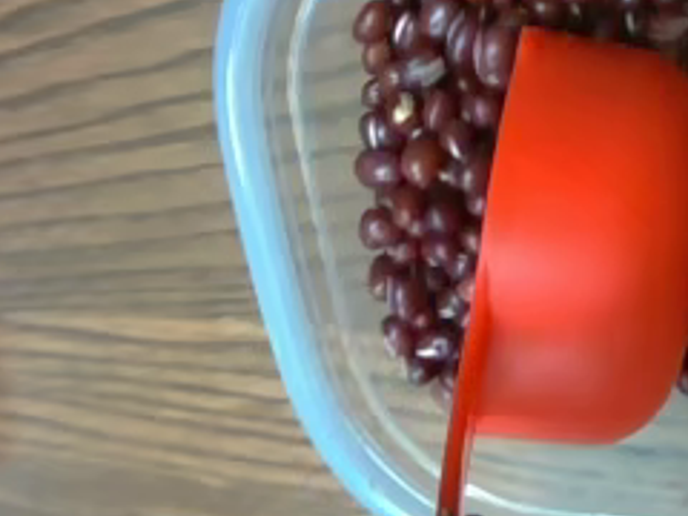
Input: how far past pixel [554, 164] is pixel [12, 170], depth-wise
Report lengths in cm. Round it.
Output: 15 cm
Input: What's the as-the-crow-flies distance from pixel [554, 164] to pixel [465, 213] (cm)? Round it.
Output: 3 cm
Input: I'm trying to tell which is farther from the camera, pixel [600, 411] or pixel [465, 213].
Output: pixel [465, 213]
